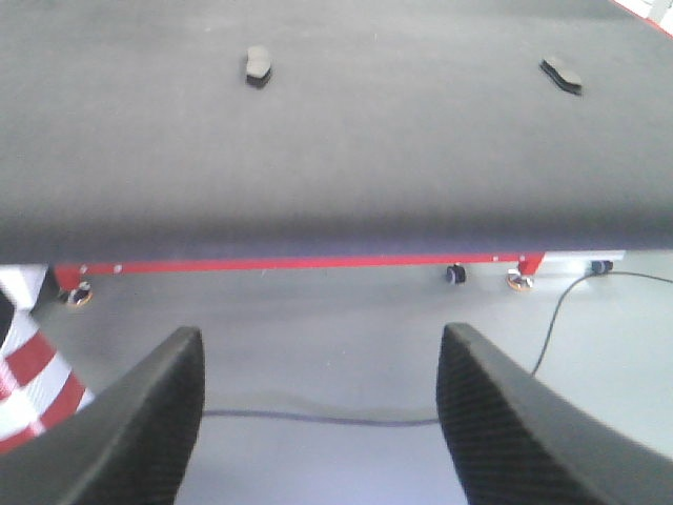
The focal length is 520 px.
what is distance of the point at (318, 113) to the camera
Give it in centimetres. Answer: 67.9 centimetres
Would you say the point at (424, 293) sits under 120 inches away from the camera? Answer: Yes
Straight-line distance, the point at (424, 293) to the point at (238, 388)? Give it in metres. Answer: 0.593 metres
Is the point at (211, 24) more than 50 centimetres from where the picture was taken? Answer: Yes
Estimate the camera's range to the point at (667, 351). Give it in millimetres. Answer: 1417 millimetres
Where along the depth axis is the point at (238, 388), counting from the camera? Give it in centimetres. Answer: 121.8 centimetres
